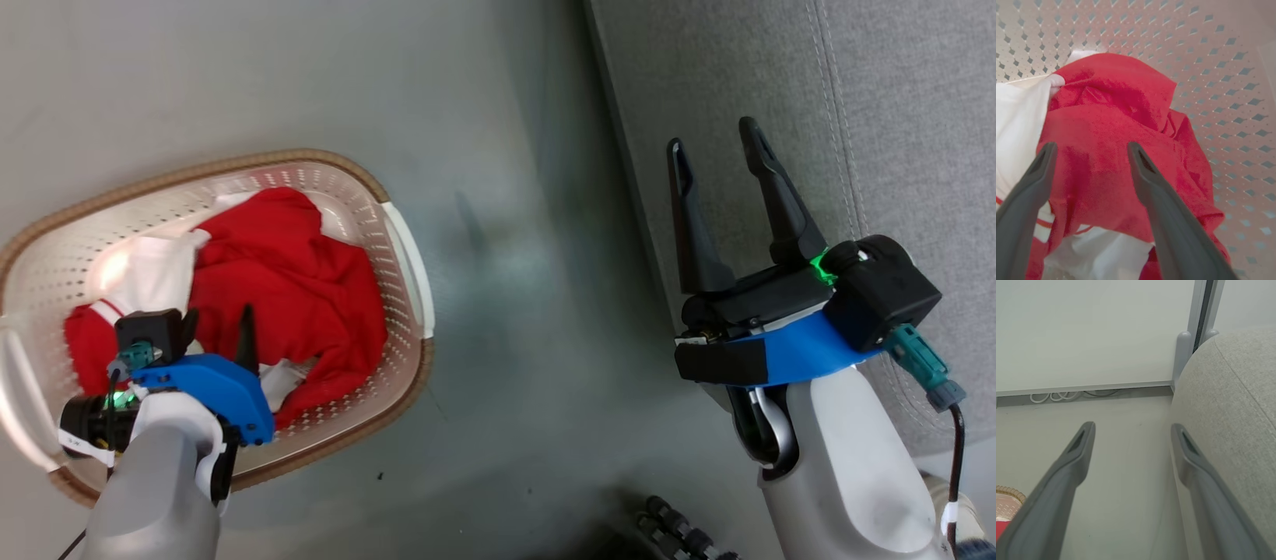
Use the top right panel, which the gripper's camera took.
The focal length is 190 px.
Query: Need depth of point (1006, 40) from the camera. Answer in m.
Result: 0.114 m
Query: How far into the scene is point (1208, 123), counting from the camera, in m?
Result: 0.178 m
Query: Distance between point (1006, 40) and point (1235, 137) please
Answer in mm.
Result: 184 mm
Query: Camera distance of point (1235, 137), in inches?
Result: 6.4 in
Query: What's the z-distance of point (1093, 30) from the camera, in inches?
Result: 5.4 in
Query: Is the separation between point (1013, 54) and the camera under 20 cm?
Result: Yes
